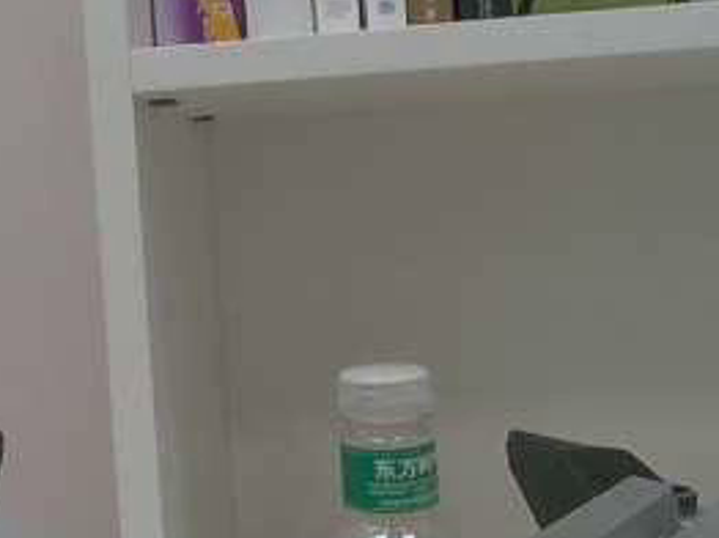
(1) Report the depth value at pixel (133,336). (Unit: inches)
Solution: 17.2 inches.
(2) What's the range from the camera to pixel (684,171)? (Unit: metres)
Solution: 0.672 metres.
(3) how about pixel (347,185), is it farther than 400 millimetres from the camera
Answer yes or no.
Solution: Yes.
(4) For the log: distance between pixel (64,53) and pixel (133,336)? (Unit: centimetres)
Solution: 30.1 centimetres.
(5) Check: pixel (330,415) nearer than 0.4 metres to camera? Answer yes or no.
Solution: No.
